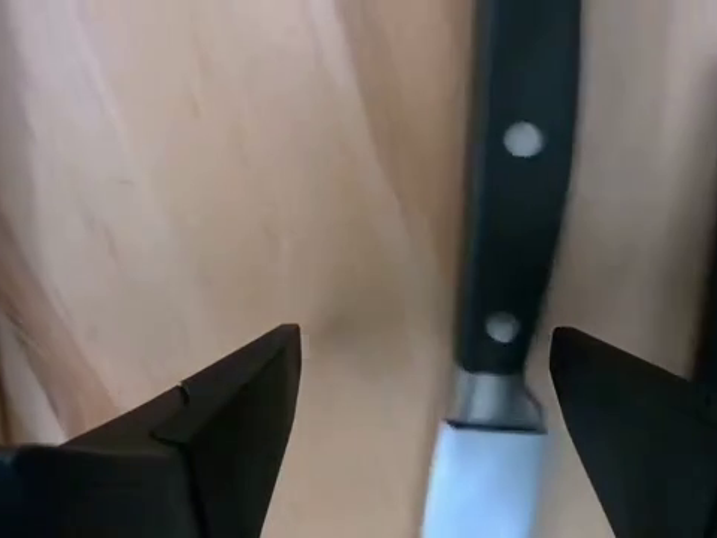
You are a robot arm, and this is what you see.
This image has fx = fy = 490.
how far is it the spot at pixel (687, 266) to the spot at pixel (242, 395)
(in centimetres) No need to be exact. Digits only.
10

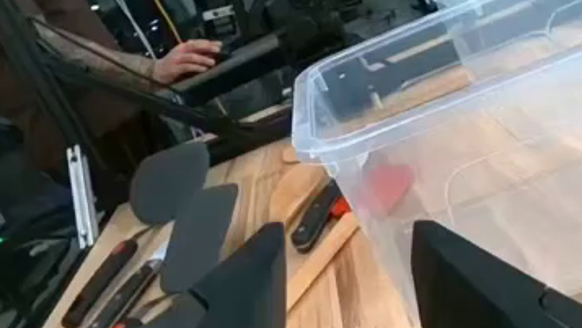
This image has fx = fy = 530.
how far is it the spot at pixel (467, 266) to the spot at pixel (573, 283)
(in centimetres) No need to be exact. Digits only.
26

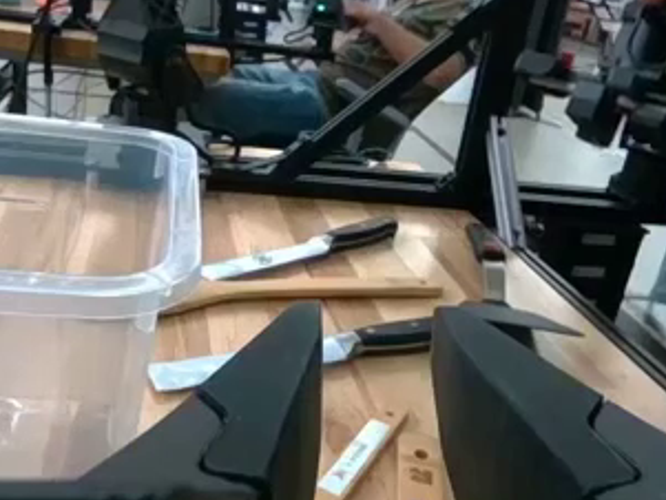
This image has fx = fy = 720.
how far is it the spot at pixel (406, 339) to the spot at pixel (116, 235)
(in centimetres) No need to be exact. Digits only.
25

